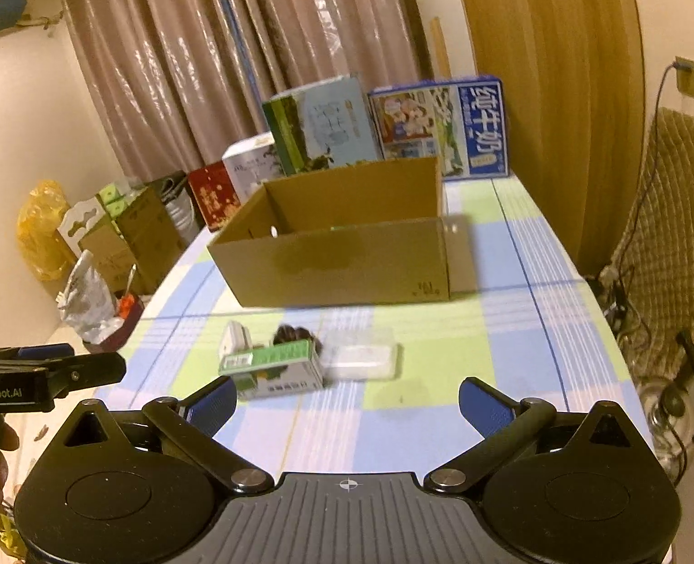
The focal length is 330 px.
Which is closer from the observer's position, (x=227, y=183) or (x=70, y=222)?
(x=227, y=183)

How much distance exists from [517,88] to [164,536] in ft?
2.873

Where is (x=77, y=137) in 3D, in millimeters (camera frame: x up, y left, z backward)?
(899, 1617, -1435)

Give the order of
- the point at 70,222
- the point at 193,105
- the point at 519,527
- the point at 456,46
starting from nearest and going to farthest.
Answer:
the point at 519,527
the point at 456,46
the point at 70,222
the point at 193,105

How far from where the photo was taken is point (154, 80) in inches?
52.73

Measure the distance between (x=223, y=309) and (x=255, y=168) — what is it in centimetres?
33.5

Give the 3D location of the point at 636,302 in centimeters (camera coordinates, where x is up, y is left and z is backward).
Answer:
(-4.3, -75.6, -65.2)

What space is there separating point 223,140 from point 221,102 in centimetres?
21.2

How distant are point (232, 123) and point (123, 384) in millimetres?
1473

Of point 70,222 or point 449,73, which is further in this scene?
point 70,222

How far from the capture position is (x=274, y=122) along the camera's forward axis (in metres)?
0.638

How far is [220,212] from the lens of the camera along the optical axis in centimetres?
79.5

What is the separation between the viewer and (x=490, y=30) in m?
0.551

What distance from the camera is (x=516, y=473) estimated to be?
52 mm

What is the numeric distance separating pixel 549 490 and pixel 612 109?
3.212 feet

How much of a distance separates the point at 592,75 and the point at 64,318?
6.043 ft

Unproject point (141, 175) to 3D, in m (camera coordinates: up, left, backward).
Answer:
(0.678, 1.273, -1.769)

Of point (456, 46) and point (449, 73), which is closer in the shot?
point (456, 46)

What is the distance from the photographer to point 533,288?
0.418 meters

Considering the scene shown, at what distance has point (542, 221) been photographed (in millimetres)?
526

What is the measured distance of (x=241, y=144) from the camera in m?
0.726

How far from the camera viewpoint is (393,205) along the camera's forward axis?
0.596 metres

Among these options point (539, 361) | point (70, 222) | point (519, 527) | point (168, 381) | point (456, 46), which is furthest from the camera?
point (70, 222)
